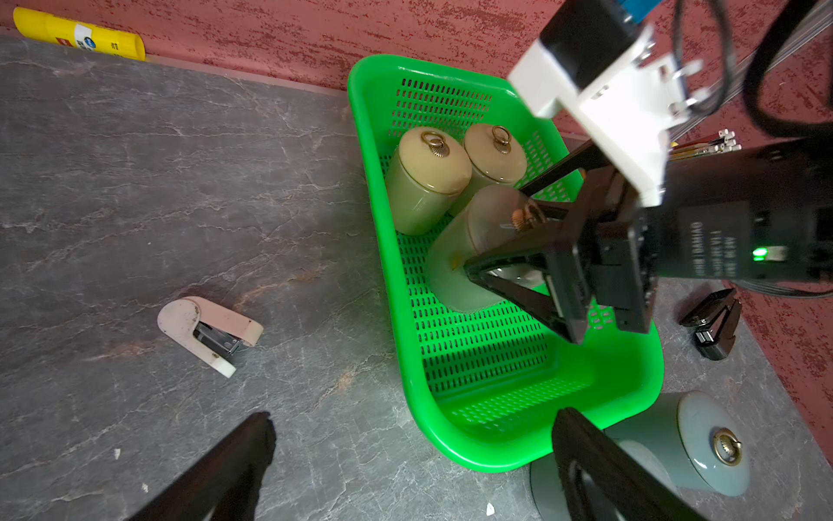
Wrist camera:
### How far is the green basket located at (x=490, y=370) laterally from where the fingertips are (cm)? Tell me briefly.
8.4 cm right, more or less.

### depth from camera for the beige stapler
(Unit: cm) Tell me briefly.
About 22.8 cm.

### L/R offset to the beige stapler from the tips (cm)? Tell me briefly.
Something like 16.1 cm left.

